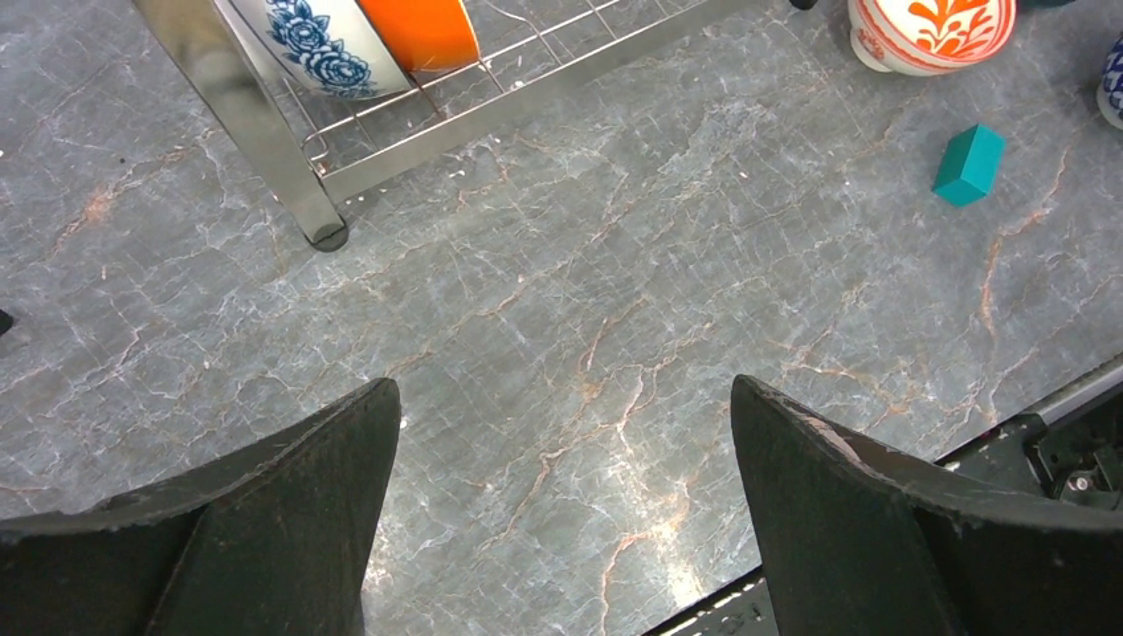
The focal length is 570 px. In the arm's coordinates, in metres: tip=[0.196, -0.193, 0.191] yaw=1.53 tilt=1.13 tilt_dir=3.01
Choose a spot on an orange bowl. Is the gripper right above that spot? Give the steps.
Orange bowl: at (427, 52)
Going straight down, the gripper lands at: (506, 427)
Error right in the image: about -0.048 m
Error up in the image: about 0.161 m
Image right, in the arm's axes = (cos(yaw), sin(yaw)) = (cos(1.53), sin(1.53)) = (0.041, 0.999)
Image up, in the arm's axes = (-sin(yaw), cos(yaw)) = (-0.999, 0.041)
Move = error right * image right + error up * image up = -0.048 * (0.041, 0.999) + 0.161 * (-0.999, 0.041) = (-0.163, -0.041) m
Target = tip + move = (0.196, -0.193) + (-0.163, -0.041) = (0.033, -0.234) m
Distance to move = sqrt((-0.163)^2 + (-0.041)^2) = 0.168 m
Lined up (within 0.02 m)? 0.168 >= 0.02, so no
